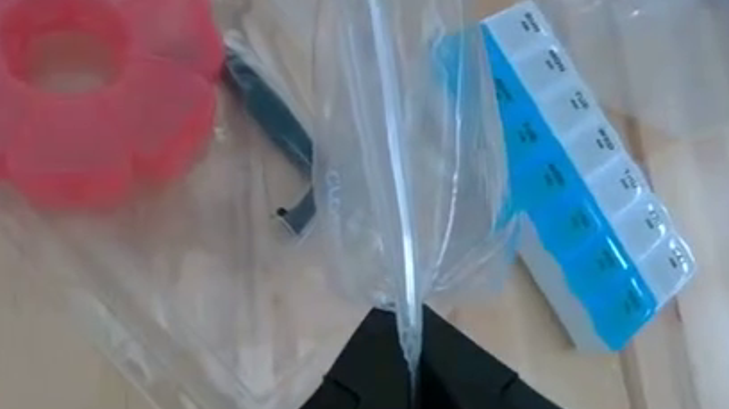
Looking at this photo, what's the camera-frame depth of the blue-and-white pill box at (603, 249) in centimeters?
31.2 centimeters

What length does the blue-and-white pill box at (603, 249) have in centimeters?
16.2 centimeters

